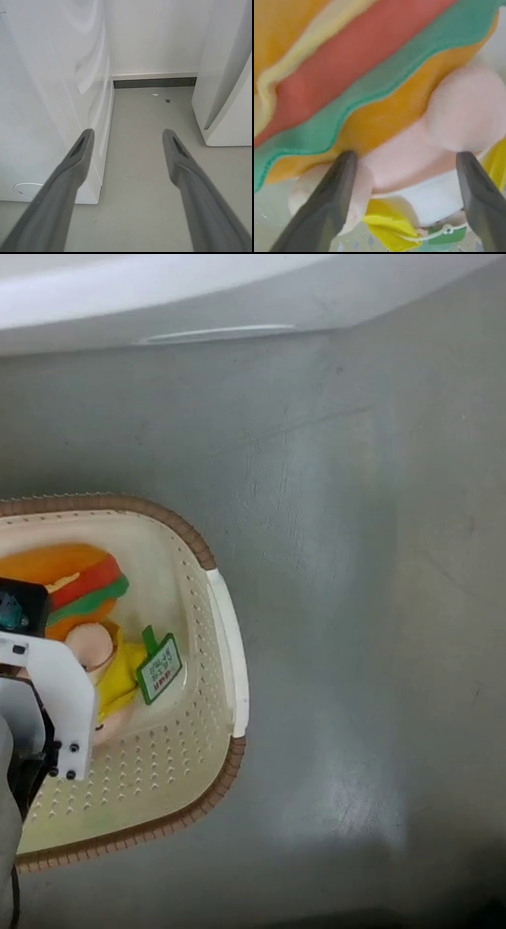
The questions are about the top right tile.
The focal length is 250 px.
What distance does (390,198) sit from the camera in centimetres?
11.4

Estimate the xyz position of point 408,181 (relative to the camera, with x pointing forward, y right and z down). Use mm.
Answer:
(111, 12, 25)

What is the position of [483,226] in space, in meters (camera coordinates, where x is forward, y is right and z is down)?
(0.070, 0.031, 0.030)

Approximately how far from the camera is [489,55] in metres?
0.166

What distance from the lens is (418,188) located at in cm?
11.1

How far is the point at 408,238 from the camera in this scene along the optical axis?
124 mm

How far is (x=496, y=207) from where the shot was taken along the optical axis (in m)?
0.070

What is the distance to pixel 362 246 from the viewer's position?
0.653 ft

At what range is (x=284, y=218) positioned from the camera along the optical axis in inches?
8.46

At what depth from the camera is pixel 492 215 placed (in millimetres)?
69

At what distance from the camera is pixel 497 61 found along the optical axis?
0.167 meters

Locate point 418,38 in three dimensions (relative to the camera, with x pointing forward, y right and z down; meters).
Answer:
(0.087, 0.013, -0.030)
